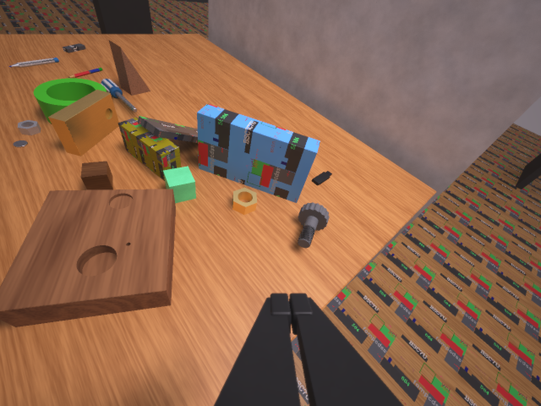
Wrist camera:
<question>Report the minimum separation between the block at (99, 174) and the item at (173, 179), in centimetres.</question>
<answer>7.8 cm</answer>
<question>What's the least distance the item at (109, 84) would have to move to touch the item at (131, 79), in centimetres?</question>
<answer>1.5 cm</answer>
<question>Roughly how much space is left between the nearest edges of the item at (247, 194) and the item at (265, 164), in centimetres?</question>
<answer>2.6 cm</answer>
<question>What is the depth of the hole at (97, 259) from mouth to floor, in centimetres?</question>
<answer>1.6 cm</answer>
